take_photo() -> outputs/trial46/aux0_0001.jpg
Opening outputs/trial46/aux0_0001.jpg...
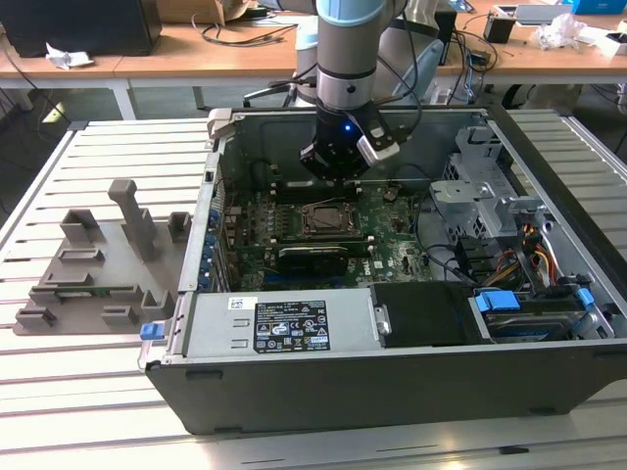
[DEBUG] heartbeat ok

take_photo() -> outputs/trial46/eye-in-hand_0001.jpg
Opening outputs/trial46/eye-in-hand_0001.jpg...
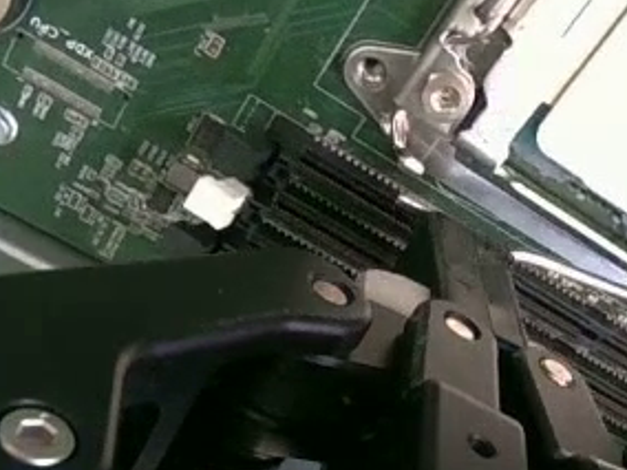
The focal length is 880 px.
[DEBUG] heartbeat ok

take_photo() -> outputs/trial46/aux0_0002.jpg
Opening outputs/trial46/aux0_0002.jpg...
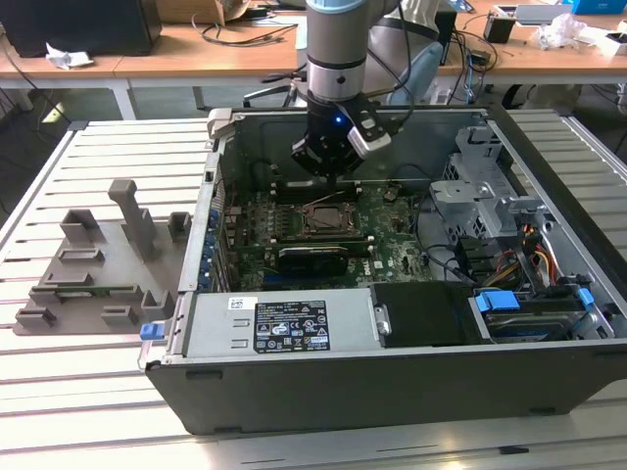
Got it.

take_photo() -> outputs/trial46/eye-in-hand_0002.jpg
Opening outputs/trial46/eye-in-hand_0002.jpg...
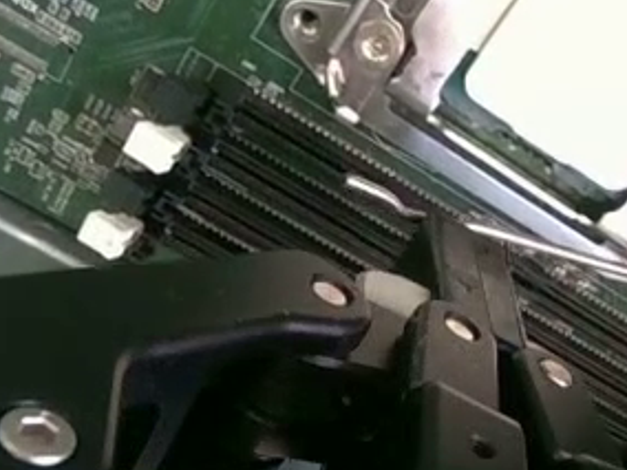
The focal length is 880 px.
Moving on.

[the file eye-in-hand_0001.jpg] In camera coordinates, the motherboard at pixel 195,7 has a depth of 6 inches.
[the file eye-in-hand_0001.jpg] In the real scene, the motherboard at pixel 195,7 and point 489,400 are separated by 3 inches, point to point.
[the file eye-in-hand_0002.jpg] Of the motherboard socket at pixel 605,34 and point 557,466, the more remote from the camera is the motherboard socket at pixel 605,34.
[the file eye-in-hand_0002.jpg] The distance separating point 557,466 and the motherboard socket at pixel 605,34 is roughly 3 inches.
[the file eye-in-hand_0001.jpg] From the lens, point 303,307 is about 4 inches away.
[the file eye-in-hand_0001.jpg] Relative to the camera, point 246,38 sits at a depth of 6 inches.
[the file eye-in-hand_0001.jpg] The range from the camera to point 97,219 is 7 inches.
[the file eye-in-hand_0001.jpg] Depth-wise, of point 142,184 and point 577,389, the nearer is point 577,389.
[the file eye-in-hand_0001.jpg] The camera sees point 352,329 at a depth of 4 inches.
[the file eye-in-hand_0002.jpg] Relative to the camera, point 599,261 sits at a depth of 7 inches.
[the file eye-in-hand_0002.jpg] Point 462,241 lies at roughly 6 inches from the camera.
